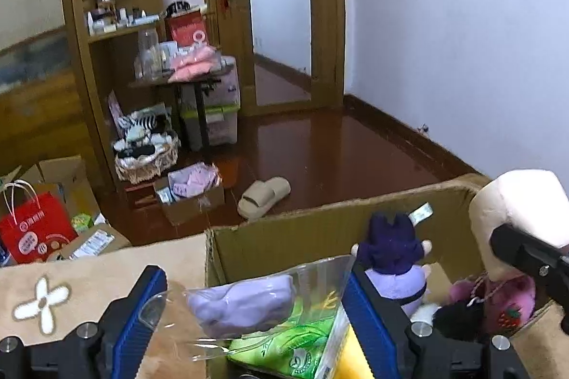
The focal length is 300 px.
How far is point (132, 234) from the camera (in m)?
1.027
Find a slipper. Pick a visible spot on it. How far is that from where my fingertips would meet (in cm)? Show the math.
Where the fingertips would meet: pixel (253, 270), depth ~ 13.1 cm
Slipper: pixel (263, 196), depth ~ 106.3 cm
Ahead = object depth - fingertip depth = 106.3 - 13.1 = 93.2 cm
Right of the fingertips ~ 3.6 cm
Down from the fingertips ~ -2.0 cm
Straight-line distance = sqrt(ahead**2 + right**2 + down**2) = sqrt(93.2**2 + 3.6**2 + (-2.0)**2) = 93.3 cm
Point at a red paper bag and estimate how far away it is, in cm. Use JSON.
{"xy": [34, 228], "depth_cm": 70.6}
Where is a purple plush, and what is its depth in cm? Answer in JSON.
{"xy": [393, 264], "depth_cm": 21.3}
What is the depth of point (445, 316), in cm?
15.1
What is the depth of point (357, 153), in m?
1.510
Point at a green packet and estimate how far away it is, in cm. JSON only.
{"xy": [287, 348], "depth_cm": 16.3}
